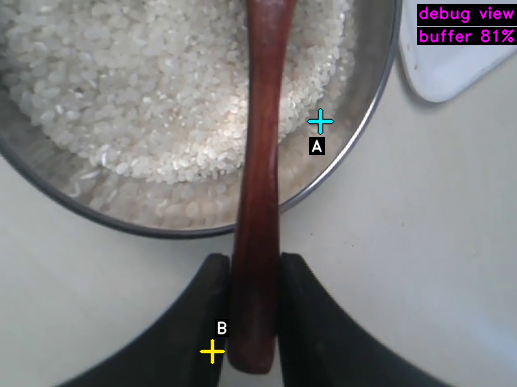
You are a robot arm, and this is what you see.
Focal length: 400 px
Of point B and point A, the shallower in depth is point B.
